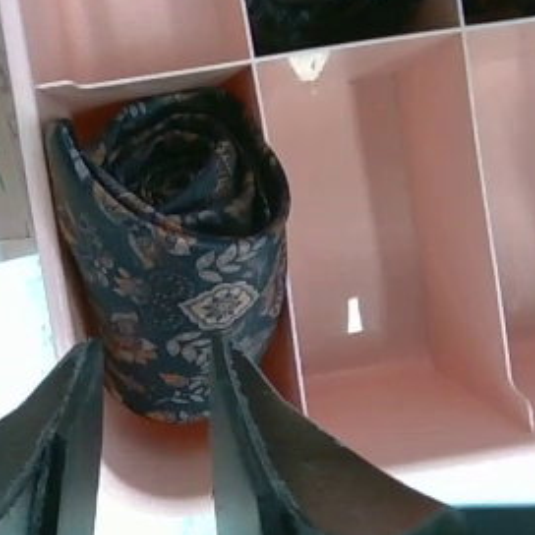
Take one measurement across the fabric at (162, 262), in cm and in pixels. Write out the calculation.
Physical size ~ 5.1 cm
Edges: (83, 284), (284, 230)
Apparent size = sqrt((284 - 83)**2 + (284 - 230)**2) = 208 px
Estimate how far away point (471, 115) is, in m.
0.215
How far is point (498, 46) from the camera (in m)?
0.249
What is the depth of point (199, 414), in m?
0.215
